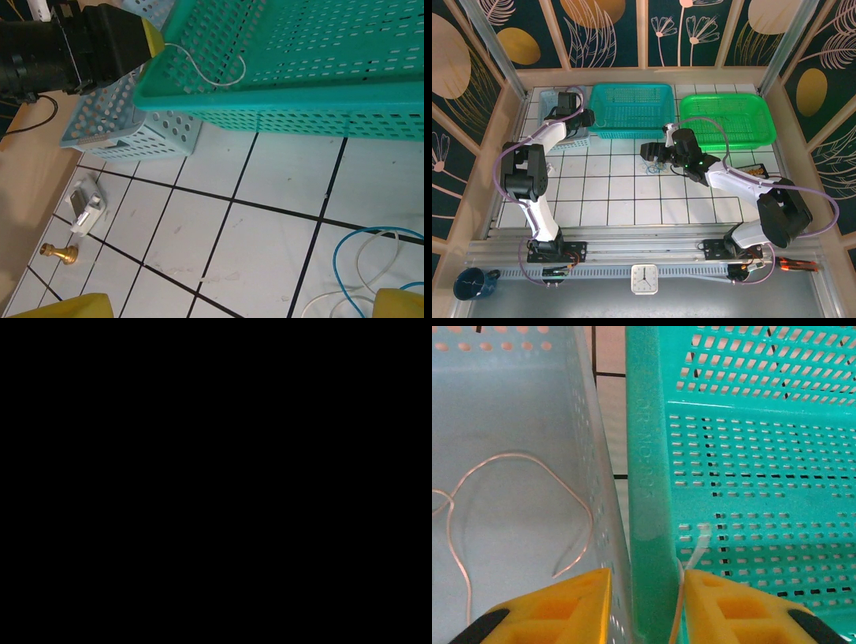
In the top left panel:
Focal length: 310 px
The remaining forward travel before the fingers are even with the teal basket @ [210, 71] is 0.315 m.
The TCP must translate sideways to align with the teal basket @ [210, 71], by 0.030 m to the left.
